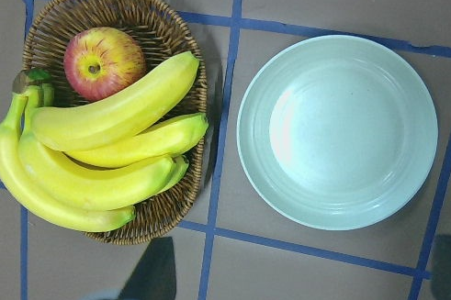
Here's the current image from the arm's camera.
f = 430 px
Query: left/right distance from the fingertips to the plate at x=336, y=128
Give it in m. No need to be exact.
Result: Right 0.05 m
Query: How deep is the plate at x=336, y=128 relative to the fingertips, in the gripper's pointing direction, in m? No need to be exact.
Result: 0.29 m
